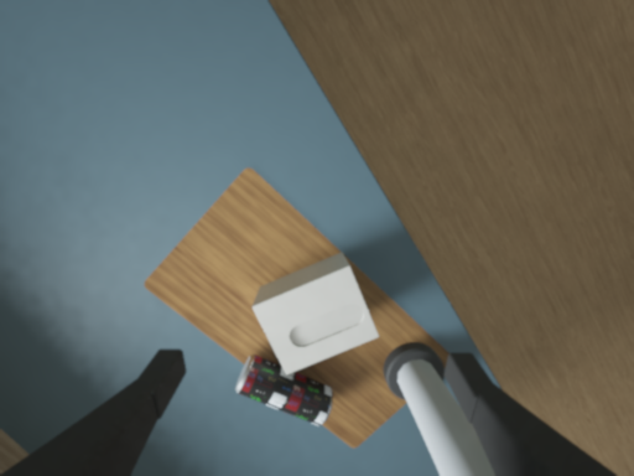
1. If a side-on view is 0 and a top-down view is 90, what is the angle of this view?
78 deg
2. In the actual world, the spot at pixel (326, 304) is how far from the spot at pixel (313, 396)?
5.9 inches
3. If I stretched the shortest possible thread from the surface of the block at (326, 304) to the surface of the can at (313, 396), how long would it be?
0.9 inches
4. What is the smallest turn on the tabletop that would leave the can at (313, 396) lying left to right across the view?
28 deg
